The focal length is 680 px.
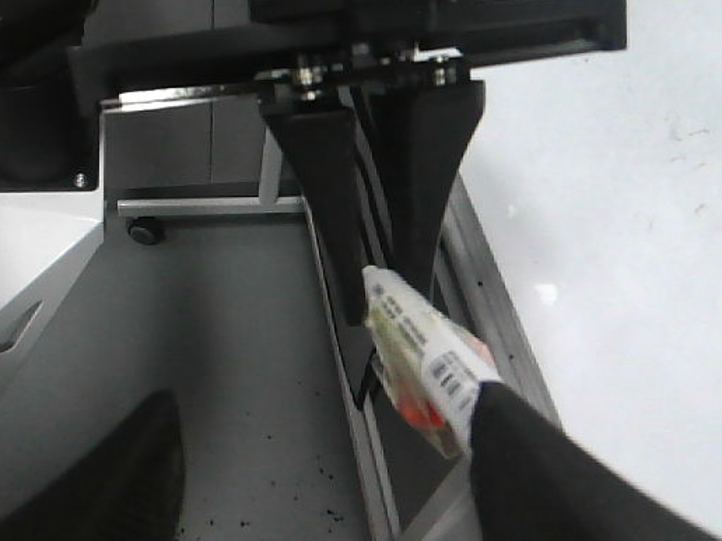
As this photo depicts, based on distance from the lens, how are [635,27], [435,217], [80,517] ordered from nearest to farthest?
[80,517], [435,217], [635,27]

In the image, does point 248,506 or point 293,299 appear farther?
point 293,299

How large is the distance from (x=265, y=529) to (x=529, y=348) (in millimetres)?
892

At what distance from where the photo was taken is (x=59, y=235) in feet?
1.432

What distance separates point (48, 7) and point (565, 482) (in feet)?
1.214

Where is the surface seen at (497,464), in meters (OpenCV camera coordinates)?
(0.020, 0.028, 0.102)

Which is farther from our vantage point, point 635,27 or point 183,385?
point 183,385

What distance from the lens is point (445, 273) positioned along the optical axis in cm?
36.0

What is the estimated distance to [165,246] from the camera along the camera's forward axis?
137.9 cm

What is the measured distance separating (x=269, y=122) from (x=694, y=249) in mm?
200

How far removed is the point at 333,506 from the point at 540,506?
110.3 centimetres

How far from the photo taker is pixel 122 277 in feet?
4.339

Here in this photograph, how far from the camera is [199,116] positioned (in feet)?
3.882

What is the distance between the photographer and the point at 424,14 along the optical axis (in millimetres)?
176

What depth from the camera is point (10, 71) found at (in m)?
0.366

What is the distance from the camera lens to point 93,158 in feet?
1.471

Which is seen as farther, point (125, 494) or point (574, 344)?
point (574, 344)

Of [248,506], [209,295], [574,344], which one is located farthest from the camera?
[209,295]

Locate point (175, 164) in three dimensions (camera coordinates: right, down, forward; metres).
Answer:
(-0.349, -0.200, 1.271)

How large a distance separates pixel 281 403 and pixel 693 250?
1001 mm

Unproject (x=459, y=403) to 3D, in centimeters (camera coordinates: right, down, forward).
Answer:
(2.2, 3.0, 15.6)

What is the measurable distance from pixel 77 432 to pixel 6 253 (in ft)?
2.617

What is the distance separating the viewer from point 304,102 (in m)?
0.181
